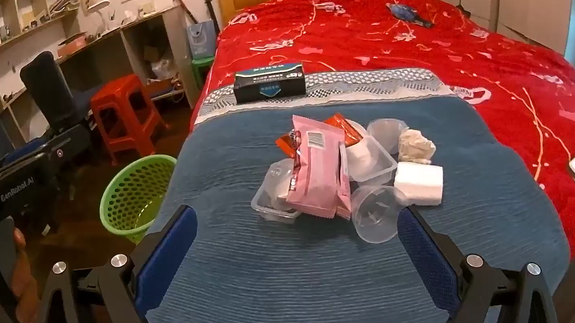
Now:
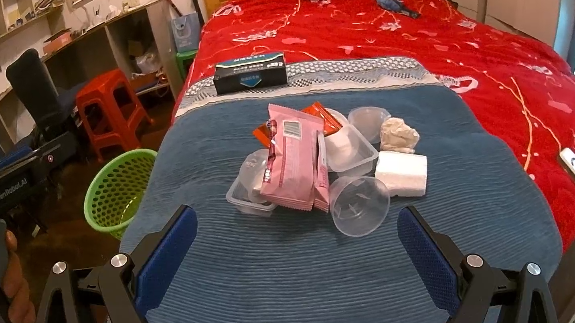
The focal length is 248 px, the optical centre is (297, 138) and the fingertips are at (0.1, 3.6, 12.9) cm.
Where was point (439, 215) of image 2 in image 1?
[455, 223]
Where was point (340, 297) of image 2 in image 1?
[360, 300]
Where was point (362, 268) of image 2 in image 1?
[382, 273]
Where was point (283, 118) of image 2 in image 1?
[307, 129]
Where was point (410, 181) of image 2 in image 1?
[427, 191]
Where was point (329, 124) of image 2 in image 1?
[350, 135]
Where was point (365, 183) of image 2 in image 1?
[385, 192]
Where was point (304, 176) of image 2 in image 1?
[327, 185]
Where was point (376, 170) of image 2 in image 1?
[395, 180]
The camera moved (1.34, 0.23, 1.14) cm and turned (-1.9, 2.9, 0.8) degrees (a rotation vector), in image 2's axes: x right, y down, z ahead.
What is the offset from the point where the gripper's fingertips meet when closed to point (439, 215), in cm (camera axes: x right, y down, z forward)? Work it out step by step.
Match in image 1: (455, 223)
Lens distortion: too large to triangulate
Estimated depth ≈ 23.5 cm
Right of the camera ≈ 16.0 cm
Down from the camera ≈ 8.7 cm
From the fingertips = (right, down, depth) − fingertips = (16.0, 8.7, 23.5) − (0.1, 3.6, 12.9) = (15.9, 5.1, 10.6) cm
Between the fingers? no
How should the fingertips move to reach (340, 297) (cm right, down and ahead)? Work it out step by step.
Match in image 1: (360, 300)
Lens distortion: too large to triangulate
Estimated depth ≈ 19.3 cm
Right of the camera ≈ 4.0 cm
Down from the camera ≈ 14.8 cm
From the fingertips = (right, down, depth) − fingertips = (4.0, 14.8, 19.3) − (0.1, 3.6, 12.9) = (3.9, 11.2, 6.4) cm
Between the fingers? no
